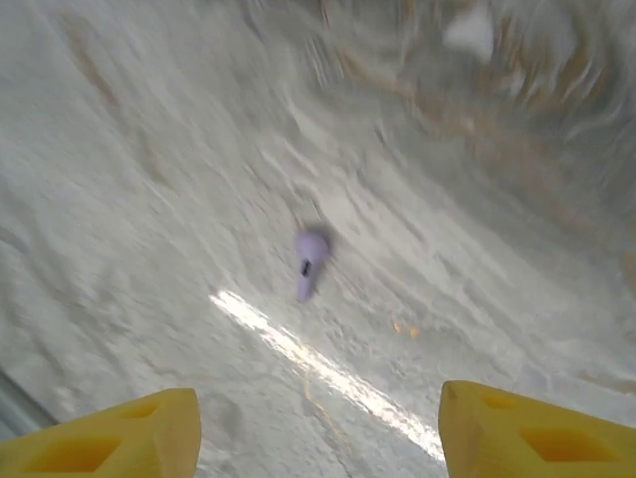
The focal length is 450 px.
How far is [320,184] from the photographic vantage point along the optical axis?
8.20 inches

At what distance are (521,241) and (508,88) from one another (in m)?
0.062

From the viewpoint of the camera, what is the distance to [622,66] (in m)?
0.166

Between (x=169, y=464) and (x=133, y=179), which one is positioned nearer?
(x=169, y=464)

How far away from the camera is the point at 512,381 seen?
184 mm

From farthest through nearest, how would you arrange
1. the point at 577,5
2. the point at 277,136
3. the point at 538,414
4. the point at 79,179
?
the point at 79,179 > the point at 277,136 > the point at 577,5 > the point at 538,414

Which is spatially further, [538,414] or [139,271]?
[139,271]

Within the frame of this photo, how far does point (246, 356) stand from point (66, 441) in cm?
15.8

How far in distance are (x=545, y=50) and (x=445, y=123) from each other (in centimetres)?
4.6

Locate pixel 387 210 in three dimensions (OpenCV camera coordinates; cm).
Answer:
(3.0, -1.3, 19.8)

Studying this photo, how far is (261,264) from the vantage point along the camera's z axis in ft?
0.724

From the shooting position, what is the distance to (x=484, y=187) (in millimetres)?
184

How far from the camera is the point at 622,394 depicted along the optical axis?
17.1 cm

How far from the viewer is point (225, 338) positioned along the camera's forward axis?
0.753 feet

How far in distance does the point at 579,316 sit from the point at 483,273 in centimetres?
3.9

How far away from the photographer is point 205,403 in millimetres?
236

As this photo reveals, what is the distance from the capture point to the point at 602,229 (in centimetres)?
17.1

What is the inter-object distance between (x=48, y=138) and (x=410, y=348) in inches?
9.37

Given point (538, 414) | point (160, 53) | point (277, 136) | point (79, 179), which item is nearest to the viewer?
point (538, 414)

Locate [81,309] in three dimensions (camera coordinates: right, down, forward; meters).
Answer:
(-0.140, 0.041, 0.262)

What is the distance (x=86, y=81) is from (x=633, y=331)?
29.3cm

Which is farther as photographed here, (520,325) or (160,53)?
(160,53)

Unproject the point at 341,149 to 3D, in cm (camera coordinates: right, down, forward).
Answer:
(1.0, -4.1, 20.4)
